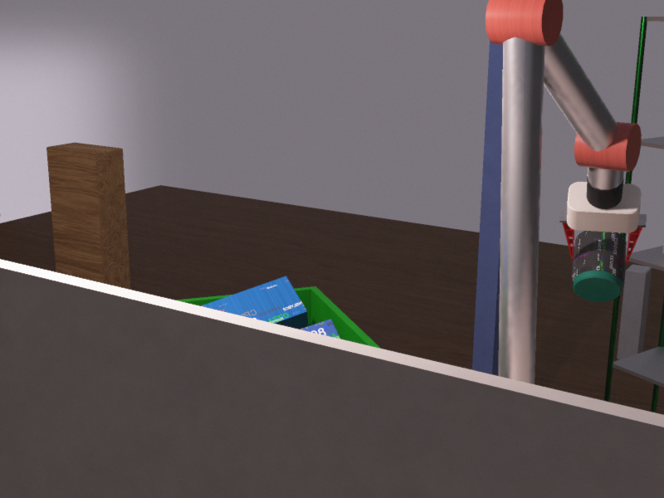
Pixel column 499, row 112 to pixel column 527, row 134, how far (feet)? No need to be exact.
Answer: 5
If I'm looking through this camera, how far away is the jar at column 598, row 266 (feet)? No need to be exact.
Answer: 5
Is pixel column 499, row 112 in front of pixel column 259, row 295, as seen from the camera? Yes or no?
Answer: no
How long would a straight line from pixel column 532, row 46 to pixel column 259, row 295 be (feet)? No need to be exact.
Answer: 2
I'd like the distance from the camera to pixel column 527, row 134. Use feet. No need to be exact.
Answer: 4
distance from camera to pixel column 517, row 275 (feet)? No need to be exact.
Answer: 4
